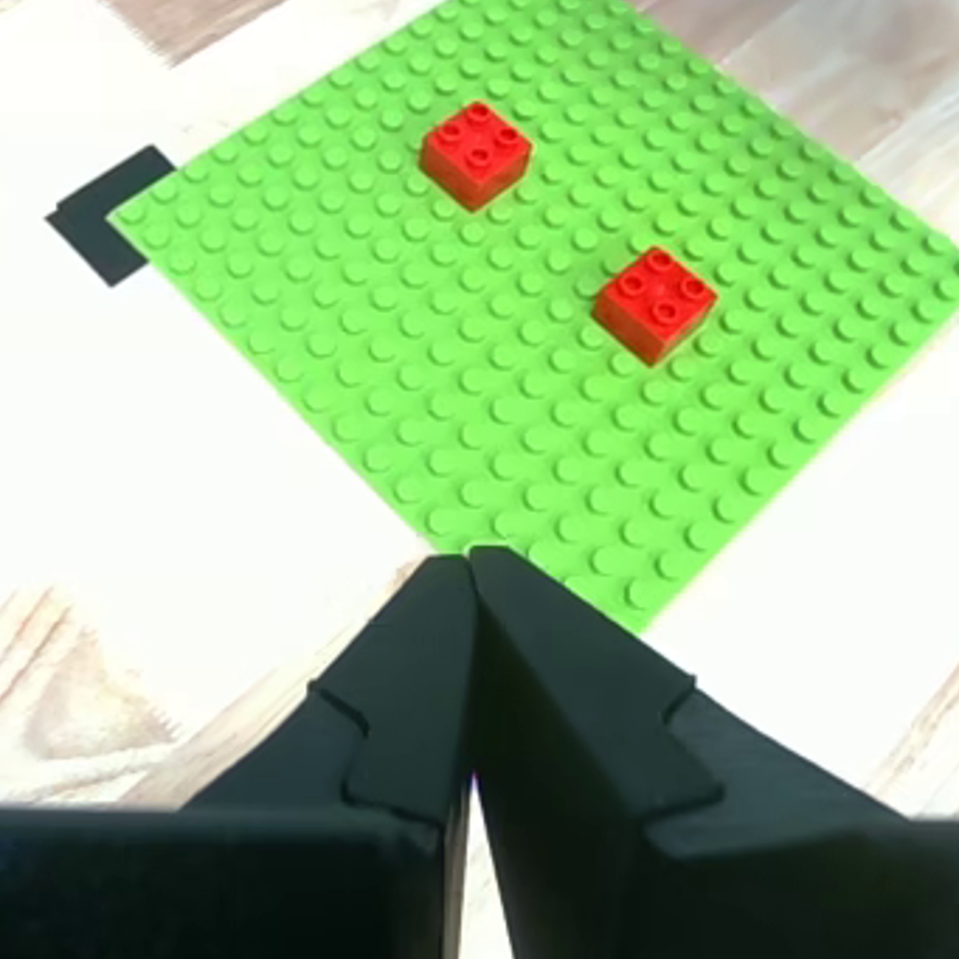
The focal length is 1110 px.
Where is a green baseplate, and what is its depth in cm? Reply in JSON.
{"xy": [403, 330], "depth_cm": 41.7}
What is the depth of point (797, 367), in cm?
41.7
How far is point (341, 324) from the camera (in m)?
0.417
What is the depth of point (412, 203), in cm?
45.0
